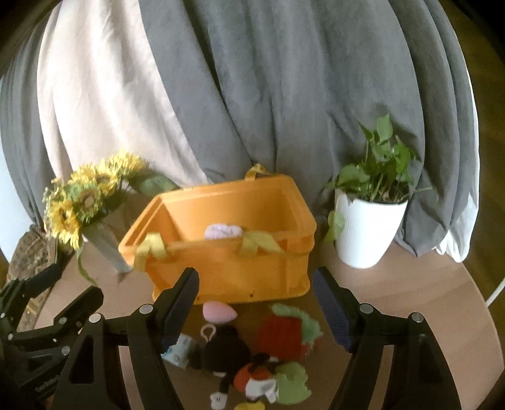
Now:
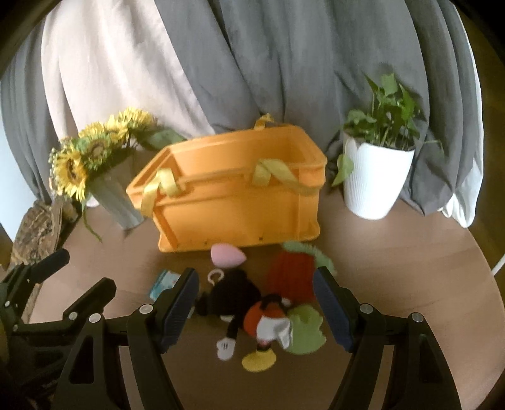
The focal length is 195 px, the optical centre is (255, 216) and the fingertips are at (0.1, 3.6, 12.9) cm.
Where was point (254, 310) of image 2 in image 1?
[243, 371]
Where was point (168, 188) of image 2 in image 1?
[158, 254]
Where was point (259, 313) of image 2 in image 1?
[248, 375]
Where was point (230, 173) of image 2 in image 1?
[219, 243]
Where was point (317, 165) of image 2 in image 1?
[306, 235]
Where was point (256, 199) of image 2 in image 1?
[245, 264]
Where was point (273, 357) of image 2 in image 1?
[262, 406]
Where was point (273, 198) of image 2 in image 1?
[262, 262]
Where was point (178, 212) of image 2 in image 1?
[169, 270]
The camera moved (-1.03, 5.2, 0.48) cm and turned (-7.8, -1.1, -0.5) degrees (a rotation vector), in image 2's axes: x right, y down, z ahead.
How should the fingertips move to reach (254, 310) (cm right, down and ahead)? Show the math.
Same point in image 1: (243, 371)
Lens distortion: too large to triangulate
Estimated depth ≈ 17.6 cm
Right of the camera ≈ -0.1 cm
Down from the camera ≈ 9.2 cm
From the fingertips = (right, down, depth) − fingertips = (-0.1, 9.2, 17.6) − (0.1, 3.6, 12.9) = (-0.2, 5.6, 4.7) cm
Between the fingers? no
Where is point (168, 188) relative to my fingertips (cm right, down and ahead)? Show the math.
Same point in image 1: (158, 254)
Lens distortion: too large to triangulate
Estimated depth ≈ 23.1 cm
Right of the camera ≈ -11.3 cm
Down from the camera ≈ -3.6 cm
From the fingertips = (right, down, depth) − fingertips = (-11.3, -3.6, 23.1) − (0.1, 3.6, 12.9) = (-11.4, -7.2, 10.2) cm
Between the fingers? no
